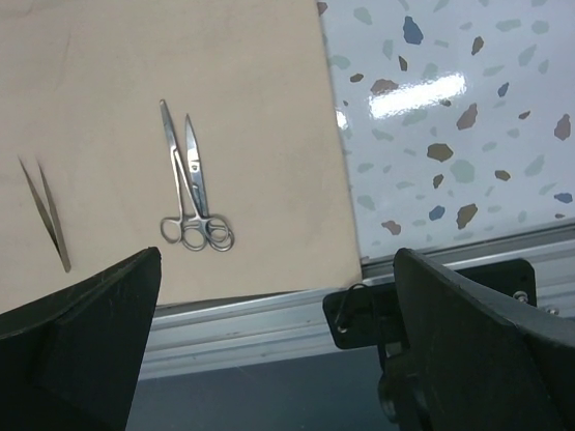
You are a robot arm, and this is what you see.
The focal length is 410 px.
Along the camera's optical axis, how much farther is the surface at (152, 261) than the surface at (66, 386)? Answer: 5.6 cm.
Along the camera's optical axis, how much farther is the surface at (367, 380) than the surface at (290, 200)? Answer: 9.8 cm.
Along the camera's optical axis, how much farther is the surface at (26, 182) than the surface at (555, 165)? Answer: 5.4 cm.
